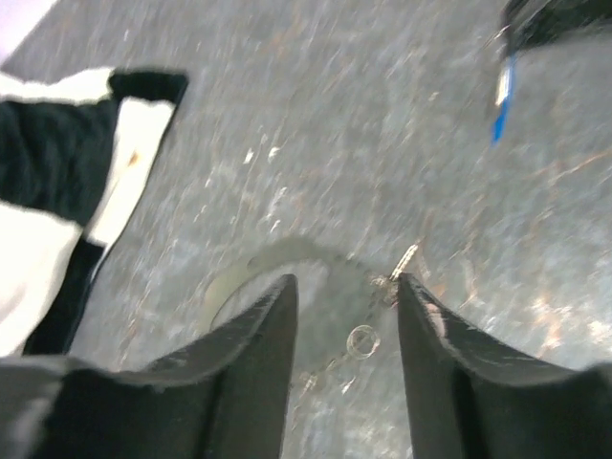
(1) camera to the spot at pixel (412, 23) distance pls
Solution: Estimated at 15.8 in.
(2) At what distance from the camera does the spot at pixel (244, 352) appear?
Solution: About 3.3 in.
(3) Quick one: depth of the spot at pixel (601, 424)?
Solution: Roughly 1.2 in.
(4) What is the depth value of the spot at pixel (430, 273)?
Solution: Roughly 12.9 in.
